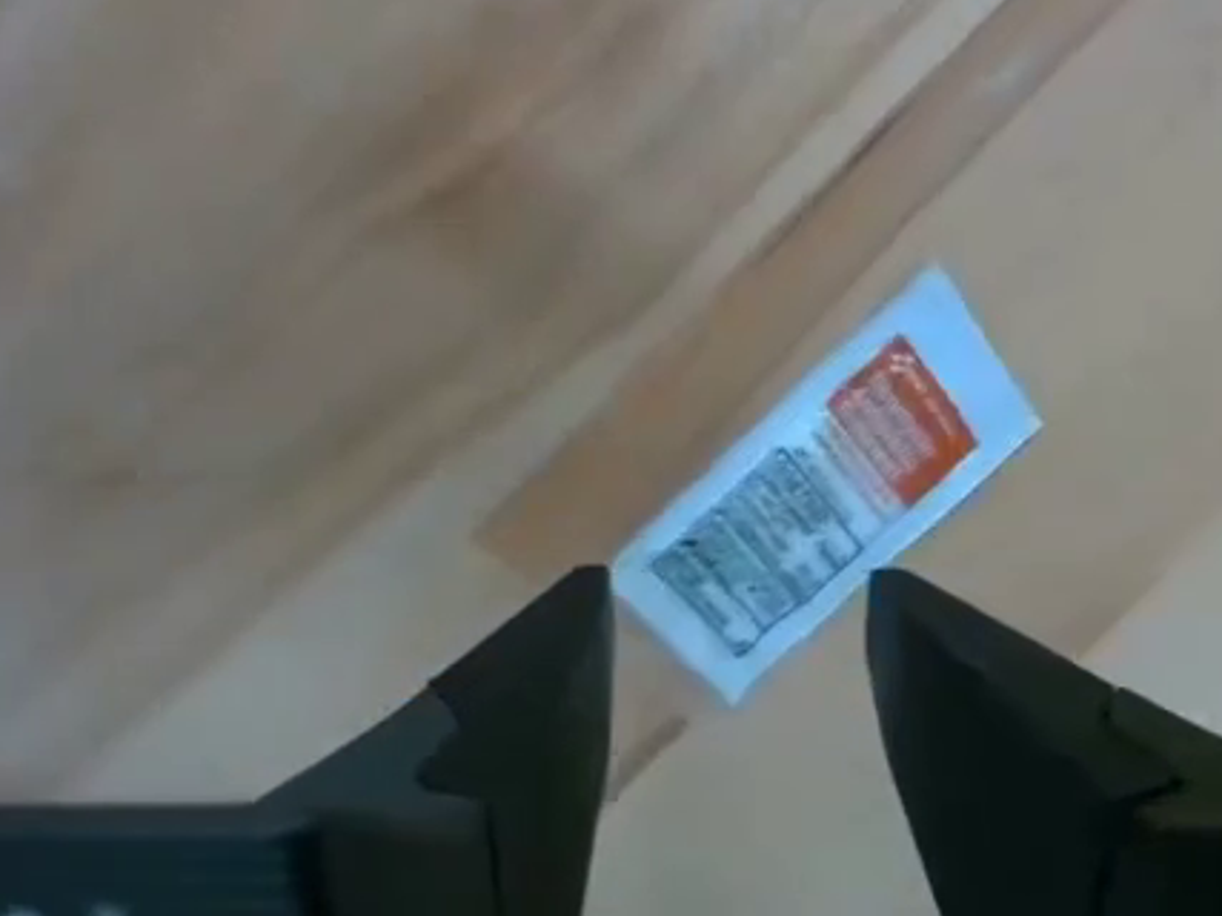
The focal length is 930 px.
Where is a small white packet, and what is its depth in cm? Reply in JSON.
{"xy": [902, 422], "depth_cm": 12.8}
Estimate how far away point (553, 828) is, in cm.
7.2
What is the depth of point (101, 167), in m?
0.099
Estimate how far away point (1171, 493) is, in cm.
14.2
